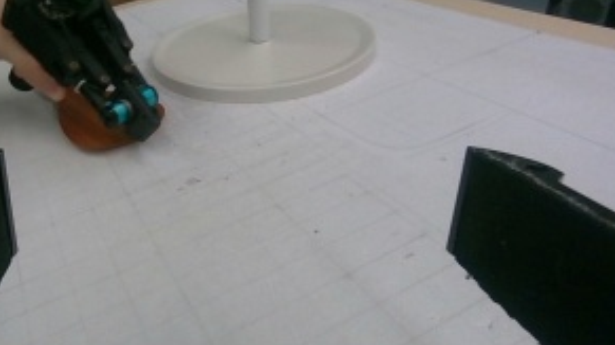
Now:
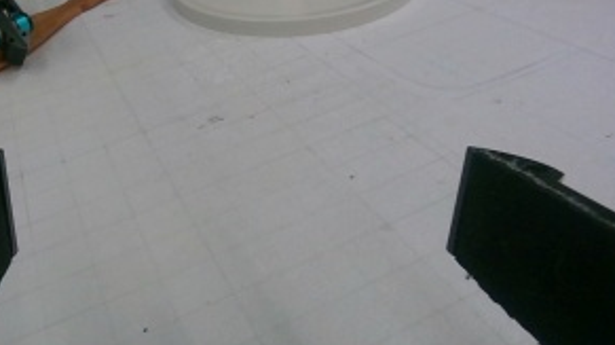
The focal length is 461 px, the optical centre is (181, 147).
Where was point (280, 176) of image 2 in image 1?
[252, 232]
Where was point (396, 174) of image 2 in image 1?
[355, 227]
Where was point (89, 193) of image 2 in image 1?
[77, 253]
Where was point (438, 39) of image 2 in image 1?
[391, 103]
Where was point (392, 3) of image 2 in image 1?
[350, 71]
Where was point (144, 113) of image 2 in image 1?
[128, 176]
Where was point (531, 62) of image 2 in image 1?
[472, 122]
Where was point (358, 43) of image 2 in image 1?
[321, 108]
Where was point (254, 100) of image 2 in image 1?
[228, 162]
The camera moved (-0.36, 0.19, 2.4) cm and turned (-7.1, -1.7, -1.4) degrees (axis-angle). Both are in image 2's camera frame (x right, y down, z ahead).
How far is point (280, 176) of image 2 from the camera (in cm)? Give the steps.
Match in image 1: (252, 232)
Lens distortion: small
Without the rotation = (252, 232) rotated by (7.1, 1.7, 1.4) degrees = (264, 176)
Disparity in x = 264 - 280 = -16 px
Pixels from centre = 264 - 181 = 83 px
Depth = (focal length * move right - pixels from centre * move ahead) / disparity = (461 * (-0.36) - 83 * 2.4) / (-16) = (-165.96 - 199.2) / (-16) = -365.16 / (-16) = 22.8 cm
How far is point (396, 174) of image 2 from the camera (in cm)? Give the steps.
Match in image 1: (355, 227)
Lens distortion: small
Without the rotation = (355, 227) rotated by (7.1, 1.7, 1.4) degrees = (367, 174)
Disparity in x = 367 - 396 = -29 px
Pixels from centre = 367 - 181 = 186 px
Depth = (focal length * move right - pixels from centre * move ahead) / disparity = (461 * (-0.36) - 186 * 2.4) / (-29) = (-165.96 - 446.4) / (-29) = -612.36 / (-29) = 21.1 cm
